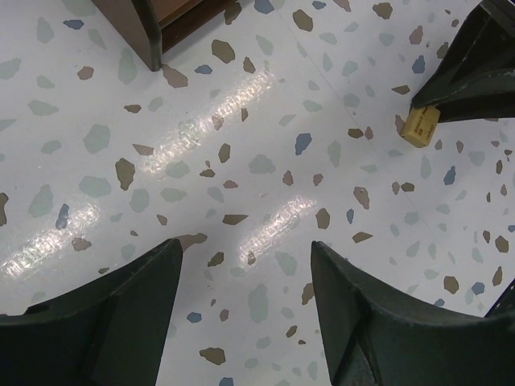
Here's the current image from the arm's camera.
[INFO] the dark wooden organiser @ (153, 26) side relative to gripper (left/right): left
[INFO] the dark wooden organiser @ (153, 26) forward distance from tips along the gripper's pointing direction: 9 centimetres
